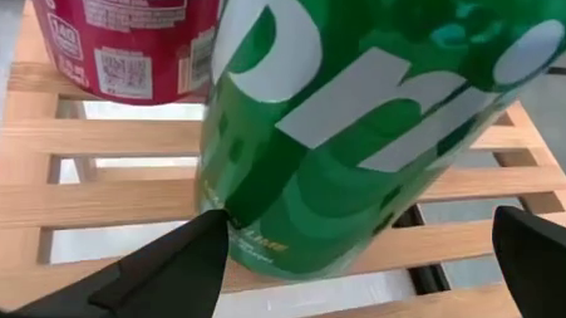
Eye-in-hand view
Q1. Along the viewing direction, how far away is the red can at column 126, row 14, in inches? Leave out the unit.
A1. 4.8

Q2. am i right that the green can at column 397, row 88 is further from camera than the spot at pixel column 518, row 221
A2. no

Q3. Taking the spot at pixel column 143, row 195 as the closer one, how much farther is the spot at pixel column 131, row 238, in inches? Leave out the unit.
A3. 6.3

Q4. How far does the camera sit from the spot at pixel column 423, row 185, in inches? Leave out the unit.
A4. 3.6

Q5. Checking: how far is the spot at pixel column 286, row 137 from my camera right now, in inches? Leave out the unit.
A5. 3.2

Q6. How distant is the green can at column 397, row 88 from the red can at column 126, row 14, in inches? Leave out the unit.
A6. 3.5

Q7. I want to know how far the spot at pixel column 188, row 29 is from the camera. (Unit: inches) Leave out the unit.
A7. 5.2

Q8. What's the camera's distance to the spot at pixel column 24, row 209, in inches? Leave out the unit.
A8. 5.1

